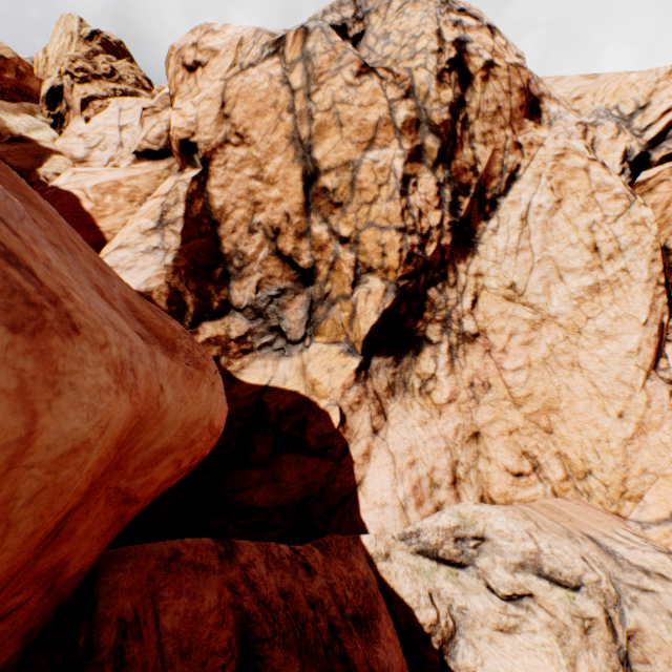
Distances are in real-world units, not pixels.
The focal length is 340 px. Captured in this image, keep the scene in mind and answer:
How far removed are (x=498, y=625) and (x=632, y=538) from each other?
5.19 meters

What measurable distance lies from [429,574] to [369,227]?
1276 centimetres

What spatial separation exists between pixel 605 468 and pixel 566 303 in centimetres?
735

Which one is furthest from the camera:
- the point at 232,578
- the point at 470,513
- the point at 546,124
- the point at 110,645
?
the point at 546,124

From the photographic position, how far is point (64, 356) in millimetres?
2387

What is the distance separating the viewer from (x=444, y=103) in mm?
14648

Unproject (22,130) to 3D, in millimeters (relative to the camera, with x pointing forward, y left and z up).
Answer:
(33375, 31133, 20390)

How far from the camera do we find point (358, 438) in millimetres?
13141

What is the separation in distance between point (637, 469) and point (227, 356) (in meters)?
17.9

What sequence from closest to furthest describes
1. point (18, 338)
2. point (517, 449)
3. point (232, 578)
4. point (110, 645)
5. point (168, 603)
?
point (18, 338), point (110, 645), point (168, 603), point (232, 578), point (517, 449)

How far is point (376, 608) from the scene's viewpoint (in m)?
7.52

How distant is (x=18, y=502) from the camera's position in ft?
6.93

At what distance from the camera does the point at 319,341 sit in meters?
16.3

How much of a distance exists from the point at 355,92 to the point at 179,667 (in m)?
18.5

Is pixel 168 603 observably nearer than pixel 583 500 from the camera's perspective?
Yes

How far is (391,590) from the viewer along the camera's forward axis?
927 cm

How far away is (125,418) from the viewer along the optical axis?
3383mm

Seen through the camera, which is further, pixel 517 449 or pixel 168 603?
pixel 517 449

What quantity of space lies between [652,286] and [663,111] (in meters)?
10.5

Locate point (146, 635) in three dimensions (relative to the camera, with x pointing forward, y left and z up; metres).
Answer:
(5.47, 3.09, -4.88)

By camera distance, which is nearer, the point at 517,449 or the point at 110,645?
the point at 110,645

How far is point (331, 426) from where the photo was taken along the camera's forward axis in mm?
12906

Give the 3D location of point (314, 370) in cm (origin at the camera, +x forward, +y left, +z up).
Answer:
(1513, 97, -154)
